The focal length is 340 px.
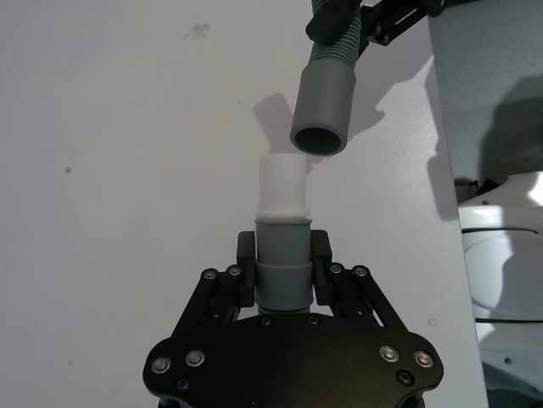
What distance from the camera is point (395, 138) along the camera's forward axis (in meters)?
0.295

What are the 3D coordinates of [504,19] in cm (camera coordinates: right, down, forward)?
(67.6, -53.6, 95.6)

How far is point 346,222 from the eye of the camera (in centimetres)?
27.7

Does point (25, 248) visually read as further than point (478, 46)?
No

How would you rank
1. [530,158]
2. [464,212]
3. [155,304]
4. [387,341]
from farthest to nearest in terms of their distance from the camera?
[530,158]
[464,212]
[155,304]
[387,341]

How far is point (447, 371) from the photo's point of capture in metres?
0.241

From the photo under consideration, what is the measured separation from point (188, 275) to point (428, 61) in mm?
296

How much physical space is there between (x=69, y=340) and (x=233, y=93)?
25.6 cm

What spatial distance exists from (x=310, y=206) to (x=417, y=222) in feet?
0.288

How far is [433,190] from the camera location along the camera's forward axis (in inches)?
10.93

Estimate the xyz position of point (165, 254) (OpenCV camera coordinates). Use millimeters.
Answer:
(-86, 41, 275)

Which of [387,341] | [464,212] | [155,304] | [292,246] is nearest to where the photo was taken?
[387,341]

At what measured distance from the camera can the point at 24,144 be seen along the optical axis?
12.56 inches

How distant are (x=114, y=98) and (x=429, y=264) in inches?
12.96

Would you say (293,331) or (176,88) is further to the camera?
(176,88)

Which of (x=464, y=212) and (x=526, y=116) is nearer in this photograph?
(x=464, y=212)

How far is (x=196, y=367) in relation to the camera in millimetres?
104

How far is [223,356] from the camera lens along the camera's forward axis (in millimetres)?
108

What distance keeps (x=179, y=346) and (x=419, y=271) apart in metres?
0.210

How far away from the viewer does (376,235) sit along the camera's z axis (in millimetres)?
273

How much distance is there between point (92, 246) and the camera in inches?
11.00

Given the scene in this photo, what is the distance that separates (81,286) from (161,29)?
0.277m

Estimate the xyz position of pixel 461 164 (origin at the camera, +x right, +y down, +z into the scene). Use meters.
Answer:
(0.472, -0.100, 0.818)
